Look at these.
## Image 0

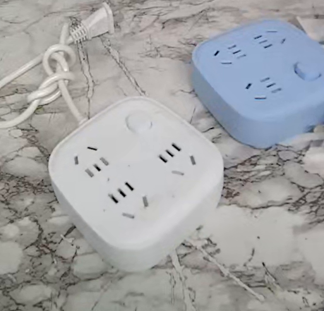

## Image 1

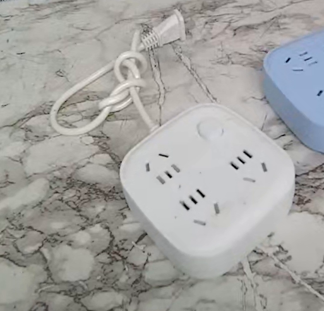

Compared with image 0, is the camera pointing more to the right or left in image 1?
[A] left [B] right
[A]
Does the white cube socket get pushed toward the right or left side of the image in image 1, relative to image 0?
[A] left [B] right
[B]
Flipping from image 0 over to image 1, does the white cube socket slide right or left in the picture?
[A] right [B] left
[A]
